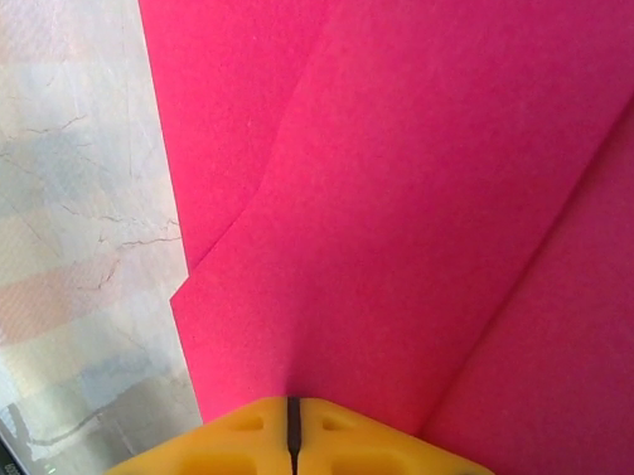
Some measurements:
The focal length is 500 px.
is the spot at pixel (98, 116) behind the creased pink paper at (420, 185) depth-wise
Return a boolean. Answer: True
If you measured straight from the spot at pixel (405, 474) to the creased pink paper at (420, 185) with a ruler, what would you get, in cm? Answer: About 3.9 centimetres
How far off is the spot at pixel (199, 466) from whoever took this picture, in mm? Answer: About 69 millimetres
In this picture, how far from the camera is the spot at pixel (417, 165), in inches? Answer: About 2.4 inches
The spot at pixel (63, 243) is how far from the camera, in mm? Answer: About 154 millimetres
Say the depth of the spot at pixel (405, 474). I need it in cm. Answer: About 6.8 centimetres
